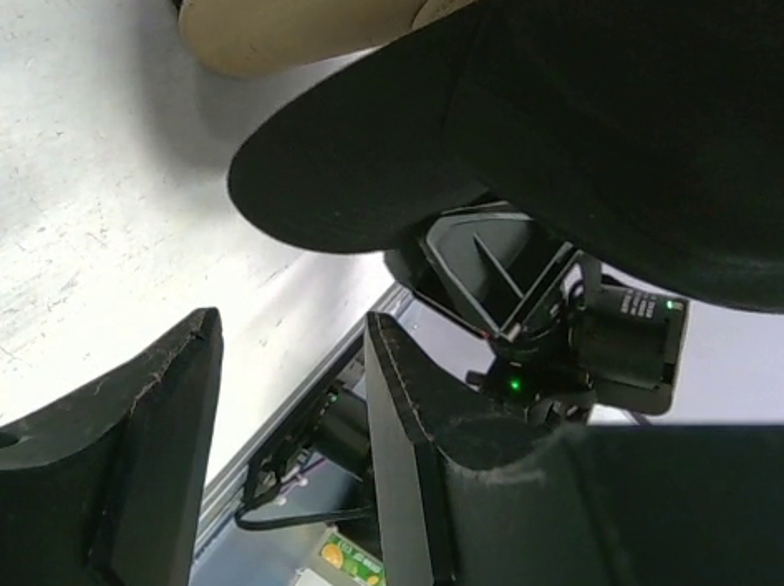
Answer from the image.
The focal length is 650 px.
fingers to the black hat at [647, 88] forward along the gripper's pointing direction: 0.8 inches
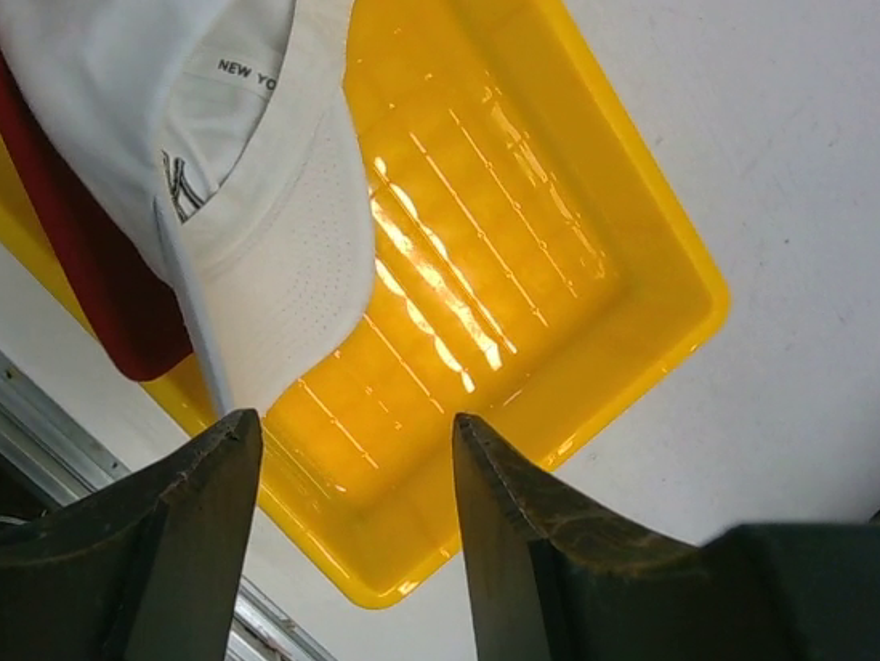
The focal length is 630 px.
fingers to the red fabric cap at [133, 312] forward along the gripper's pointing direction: 2.8 inches
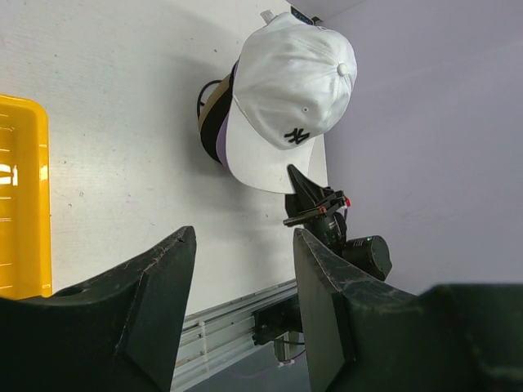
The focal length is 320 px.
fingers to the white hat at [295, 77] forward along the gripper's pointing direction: 12.2 inches
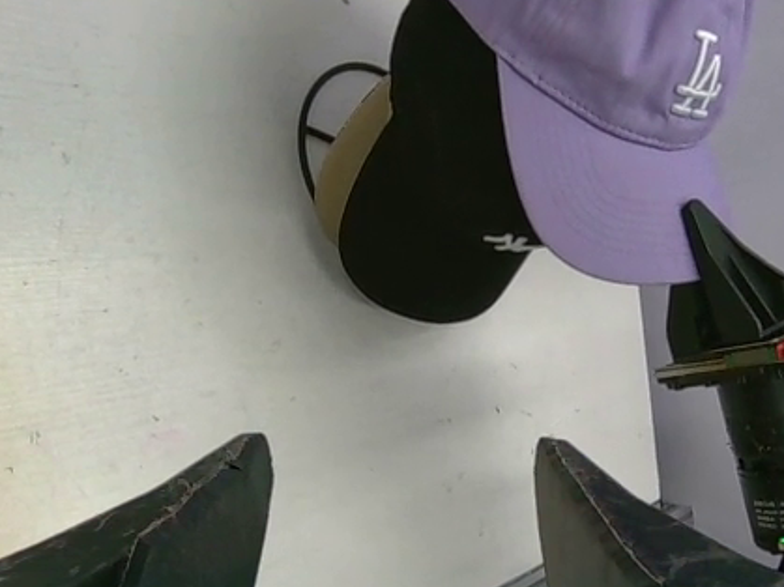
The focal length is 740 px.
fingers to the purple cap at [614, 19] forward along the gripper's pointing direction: 10.4 inches
